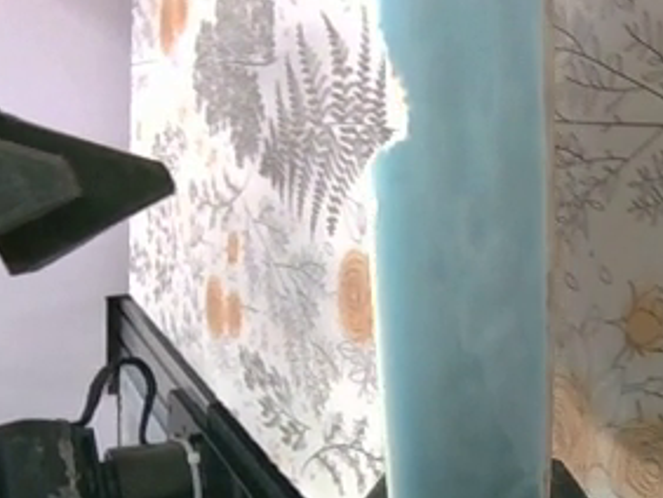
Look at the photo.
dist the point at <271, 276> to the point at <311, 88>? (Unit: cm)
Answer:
approx 10.7 centimetres
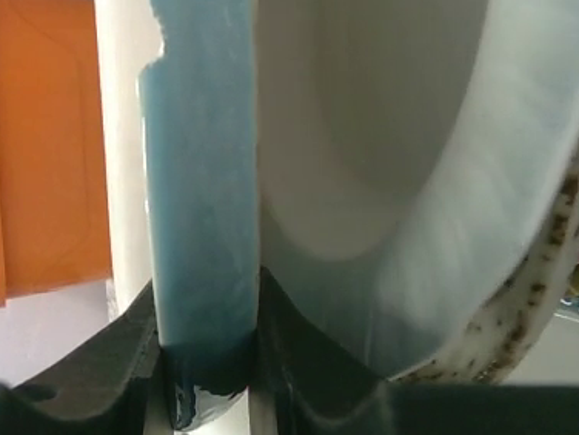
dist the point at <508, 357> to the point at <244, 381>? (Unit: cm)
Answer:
approx 5.5 centimetres
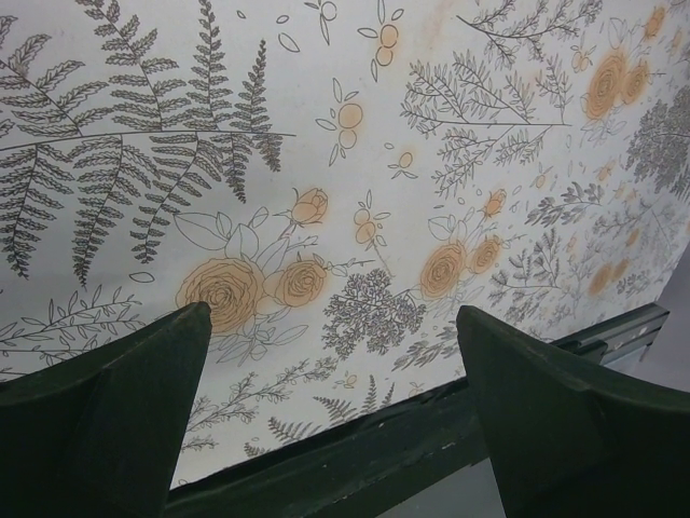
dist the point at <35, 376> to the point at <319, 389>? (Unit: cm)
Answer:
approx 18.6 centimetres
